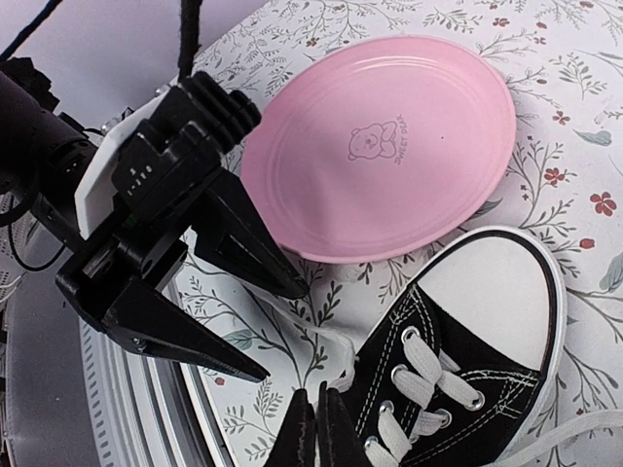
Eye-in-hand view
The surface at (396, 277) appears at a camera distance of 18.6 centimeters.
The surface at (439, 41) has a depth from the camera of 21.2 centimeters.
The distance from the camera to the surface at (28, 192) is 12.2 centimeters.
